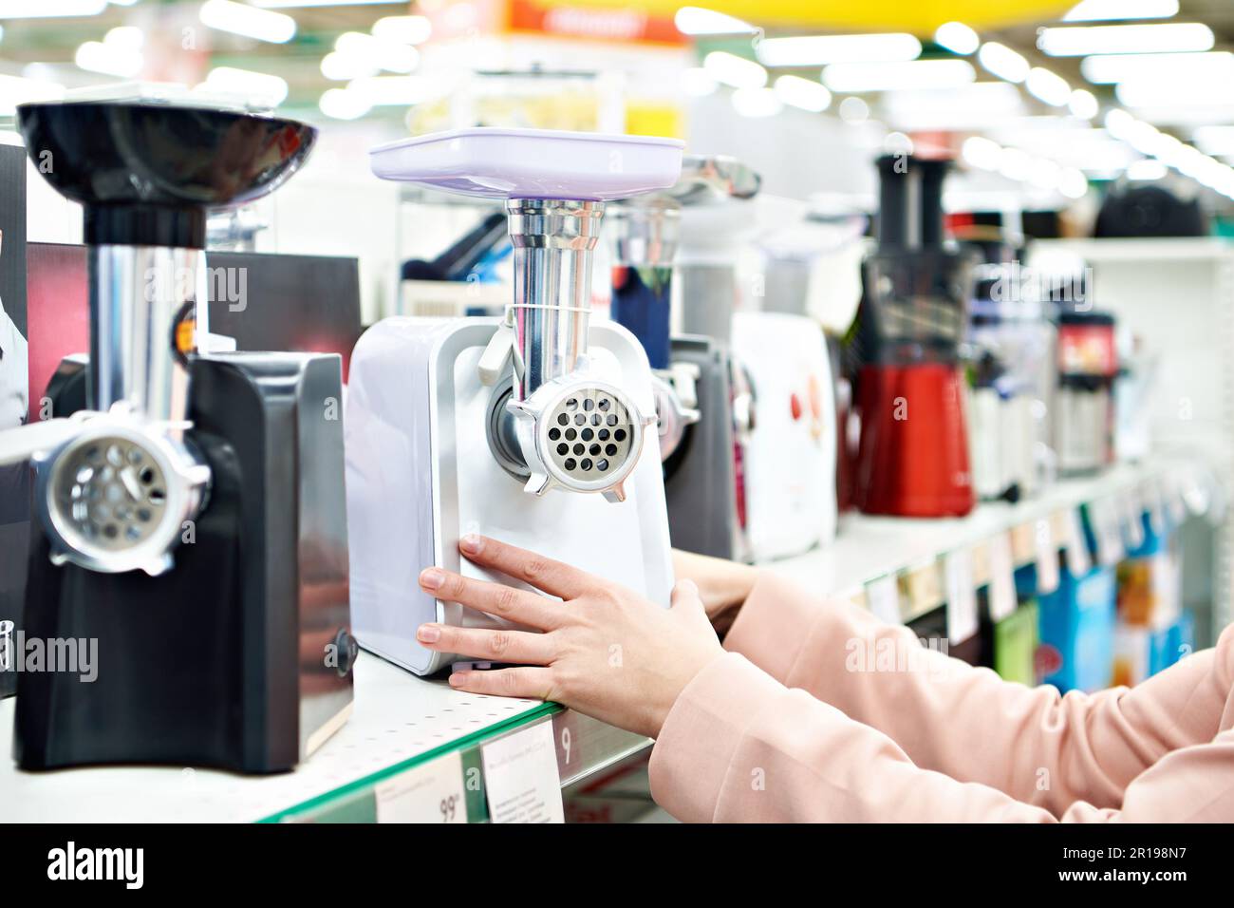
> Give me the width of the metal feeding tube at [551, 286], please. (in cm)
4.9 cm
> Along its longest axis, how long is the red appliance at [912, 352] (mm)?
429 mm
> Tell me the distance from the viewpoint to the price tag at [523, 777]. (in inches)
49.5 in
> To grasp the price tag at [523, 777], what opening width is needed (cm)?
5.8 cm
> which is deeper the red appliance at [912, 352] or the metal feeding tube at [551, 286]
the red appliance
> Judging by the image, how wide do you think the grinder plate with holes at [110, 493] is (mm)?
66 mm
